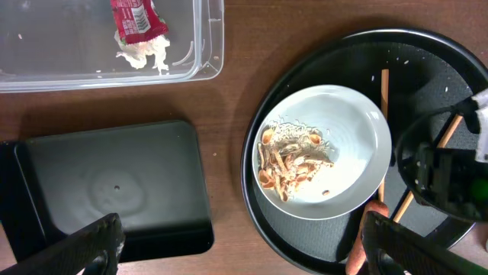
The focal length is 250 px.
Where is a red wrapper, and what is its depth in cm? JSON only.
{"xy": [141, 27], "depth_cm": 27.0}
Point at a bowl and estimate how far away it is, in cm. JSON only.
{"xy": [328, 107], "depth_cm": 32.6}
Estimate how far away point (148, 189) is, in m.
0.353
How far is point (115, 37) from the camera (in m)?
0.304
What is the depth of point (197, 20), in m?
0.305
